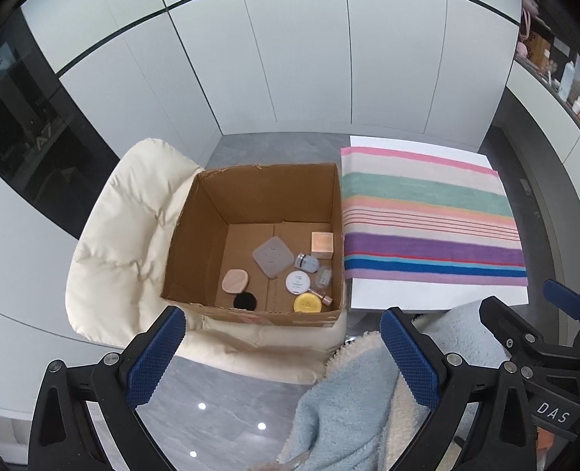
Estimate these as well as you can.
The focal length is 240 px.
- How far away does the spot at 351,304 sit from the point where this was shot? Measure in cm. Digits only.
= 47.4
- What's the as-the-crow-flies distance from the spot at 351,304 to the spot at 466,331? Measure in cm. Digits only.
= 25.3
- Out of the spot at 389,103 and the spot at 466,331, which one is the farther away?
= spot at 389,103
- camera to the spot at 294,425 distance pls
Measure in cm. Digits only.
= 32.8
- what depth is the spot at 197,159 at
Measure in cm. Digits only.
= 131.7
